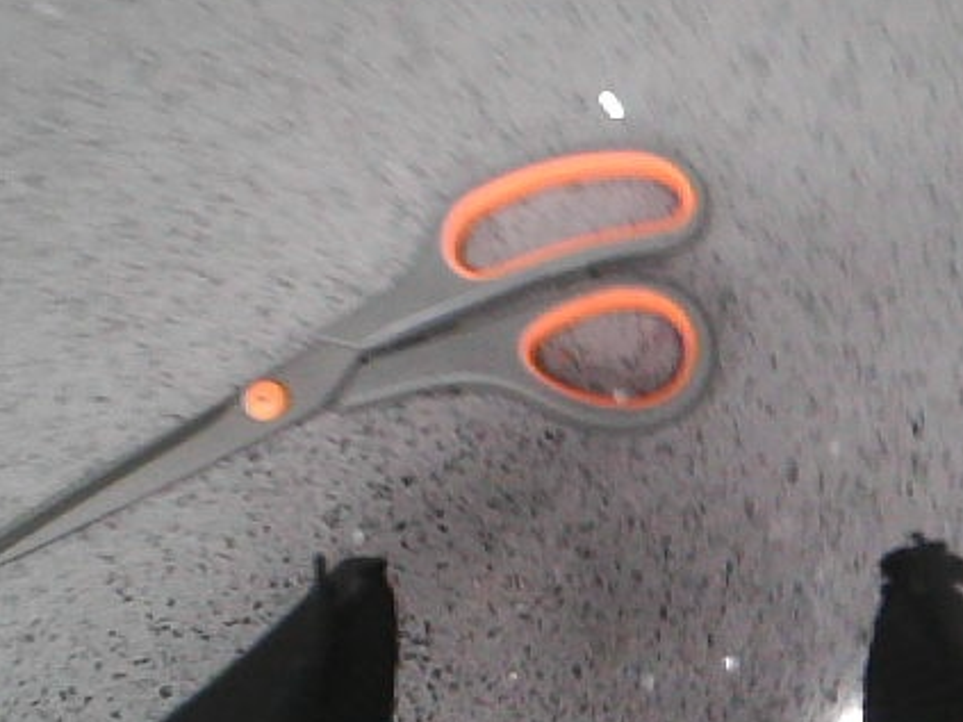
Could you tell me how far to the left or right the scissors at pixel (442,331) is from the fingers? left 46 millimeters
For this image, determine the depth of the scissors at pixel (442,331). approx. 282 millimeters
